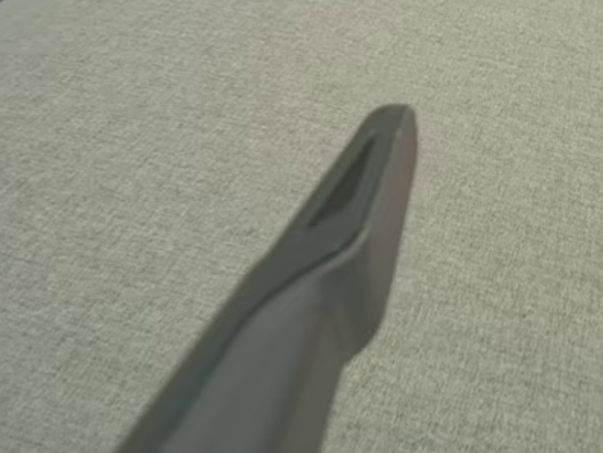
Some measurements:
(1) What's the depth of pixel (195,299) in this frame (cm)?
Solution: 23.8
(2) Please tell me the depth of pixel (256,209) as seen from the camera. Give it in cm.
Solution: 25.9
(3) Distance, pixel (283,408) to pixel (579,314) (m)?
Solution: 0.170
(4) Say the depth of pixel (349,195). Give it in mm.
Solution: 94
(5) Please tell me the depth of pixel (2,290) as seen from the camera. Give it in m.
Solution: 0.246
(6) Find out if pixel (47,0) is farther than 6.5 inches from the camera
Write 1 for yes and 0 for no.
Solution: 1
